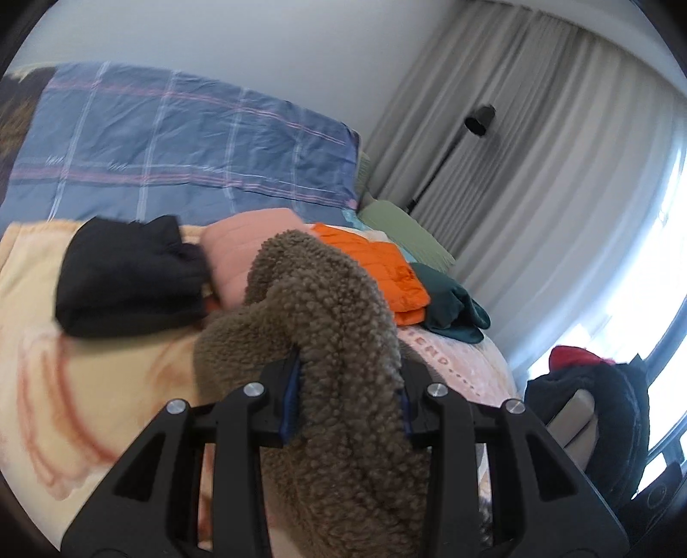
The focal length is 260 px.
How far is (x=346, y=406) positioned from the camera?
0.273 ft

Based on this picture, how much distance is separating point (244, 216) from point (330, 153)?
2.822 feet

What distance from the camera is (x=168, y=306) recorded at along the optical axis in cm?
30.6

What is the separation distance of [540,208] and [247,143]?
4.497 ft

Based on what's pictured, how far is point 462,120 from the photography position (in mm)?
1200

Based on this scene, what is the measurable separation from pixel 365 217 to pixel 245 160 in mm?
701

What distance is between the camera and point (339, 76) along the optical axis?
1144 mm

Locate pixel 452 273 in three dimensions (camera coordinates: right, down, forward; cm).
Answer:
(60.3, -0.1, 136.2)

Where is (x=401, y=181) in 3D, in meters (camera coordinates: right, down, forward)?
(0.364, -0.569, 1.534)

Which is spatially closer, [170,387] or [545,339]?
[170,387]

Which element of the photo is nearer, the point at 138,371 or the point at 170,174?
the point at 138,371

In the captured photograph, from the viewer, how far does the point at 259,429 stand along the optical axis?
0.062 meters

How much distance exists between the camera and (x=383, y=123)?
1.559 metres

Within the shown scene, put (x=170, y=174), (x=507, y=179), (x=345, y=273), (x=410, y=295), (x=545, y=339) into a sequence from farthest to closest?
1. (x=507, y=179)
2. (x=545, y=339)
3. (x=170, y=174)
4. (x=410, y=295)
5. (x=345, y=273)

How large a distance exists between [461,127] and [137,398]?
1664 mm

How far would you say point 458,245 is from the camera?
1339 millimetres

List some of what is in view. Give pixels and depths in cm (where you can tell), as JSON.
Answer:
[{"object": "blue plaid quilt", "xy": [171, 142], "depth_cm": 69.8}, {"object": "yellow-pink blanket", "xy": [65, 386]}, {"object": "brown fleece garment", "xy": [326, 326], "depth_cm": 9.9}]

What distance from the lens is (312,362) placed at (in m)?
0.094
